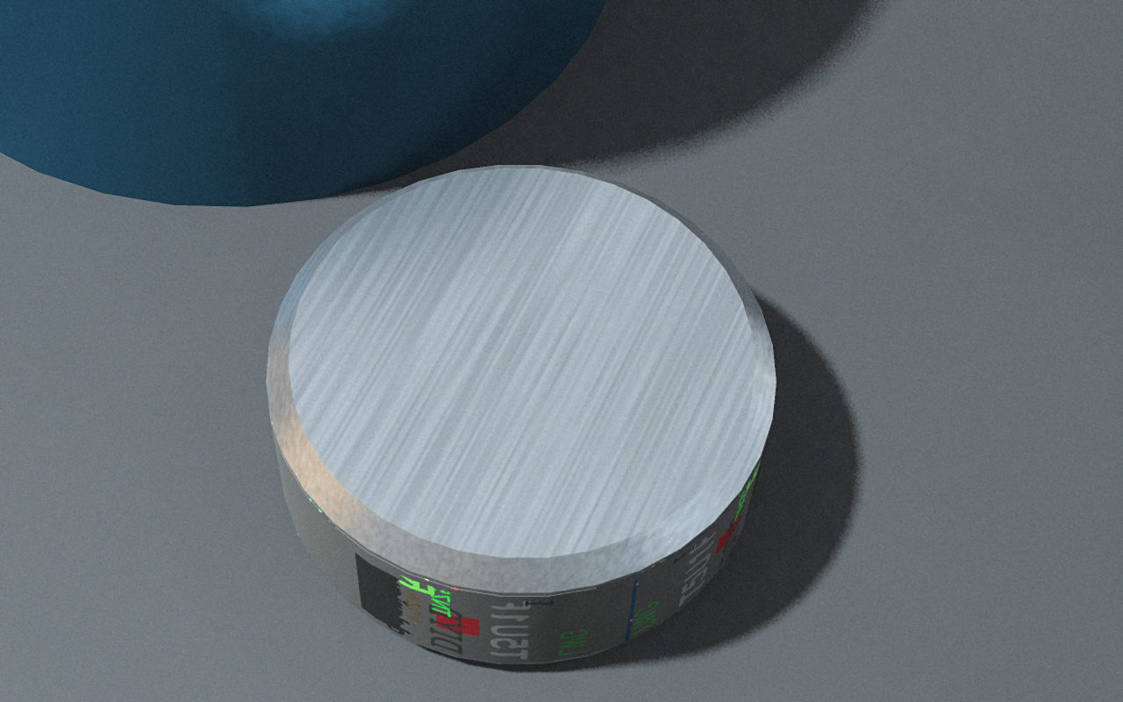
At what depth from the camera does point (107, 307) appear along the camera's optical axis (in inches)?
13.61

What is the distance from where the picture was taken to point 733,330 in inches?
12.04

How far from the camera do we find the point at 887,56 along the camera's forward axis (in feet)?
1.27

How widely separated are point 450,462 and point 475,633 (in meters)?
0.03

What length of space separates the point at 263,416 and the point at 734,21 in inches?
5.38

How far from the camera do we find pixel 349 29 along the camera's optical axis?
0.32m

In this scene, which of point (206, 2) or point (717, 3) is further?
point (717, 3)

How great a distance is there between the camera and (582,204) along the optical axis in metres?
0.32

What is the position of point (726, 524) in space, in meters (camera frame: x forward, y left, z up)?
(0.298, -0.027, -0.028)

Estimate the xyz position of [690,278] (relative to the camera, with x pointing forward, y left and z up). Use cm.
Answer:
(31.1, -2.2, 1.2)

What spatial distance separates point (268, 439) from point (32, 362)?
0.156 ft

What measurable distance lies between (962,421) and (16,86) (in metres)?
0.19

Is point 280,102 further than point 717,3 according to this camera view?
No

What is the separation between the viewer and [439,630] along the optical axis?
29.8 centimetres

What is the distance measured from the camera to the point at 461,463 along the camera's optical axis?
290mm

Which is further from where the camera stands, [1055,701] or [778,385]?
[778,385]

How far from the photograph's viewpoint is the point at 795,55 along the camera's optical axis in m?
0.39
